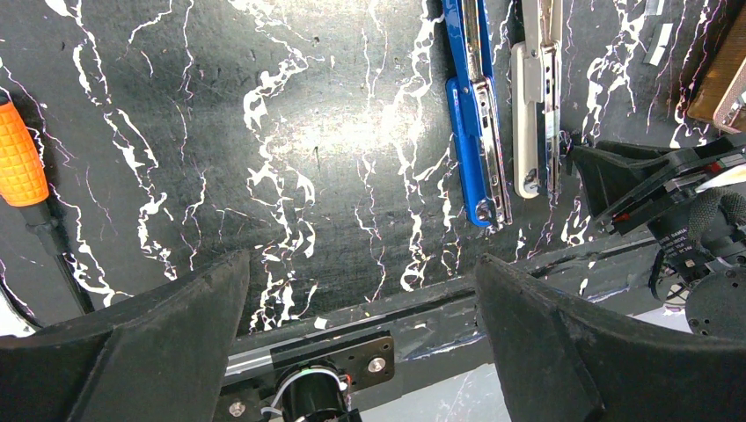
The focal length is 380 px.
Operator: The orange screwdriver sits on which side of the fingers, left or right?
a: right
b: left
Robot: b
Operator: How far past the fingertips, in the pointing direction, is the orange screwdriver?
a: 7.8 centimetres
b: 12.6 centimetres
Robot: a
